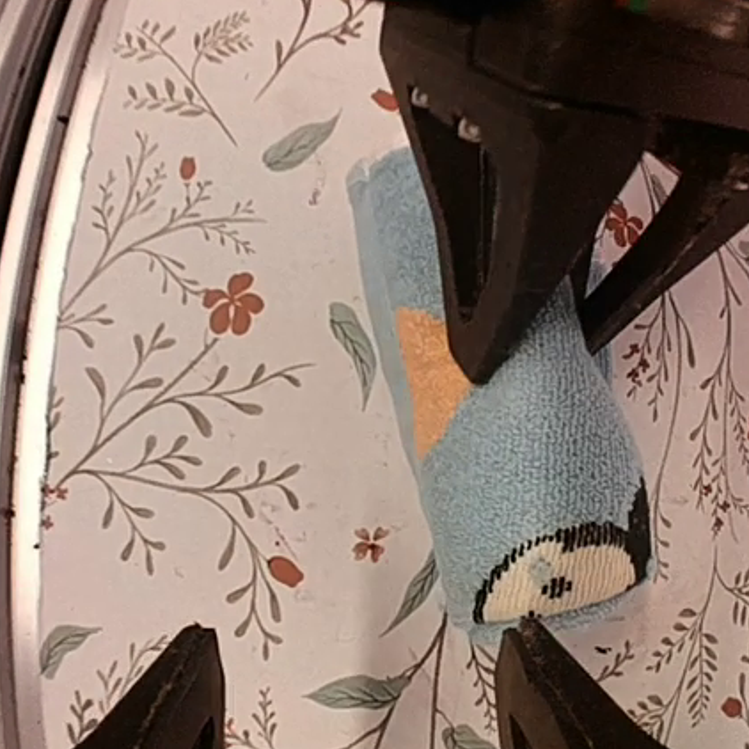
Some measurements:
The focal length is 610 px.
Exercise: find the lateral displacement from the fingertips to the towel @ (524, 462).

right by 35 mm

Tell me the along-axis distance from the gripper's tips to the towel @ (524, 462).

37 mm

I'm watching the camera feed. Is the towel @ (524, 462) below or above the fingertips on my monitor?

above

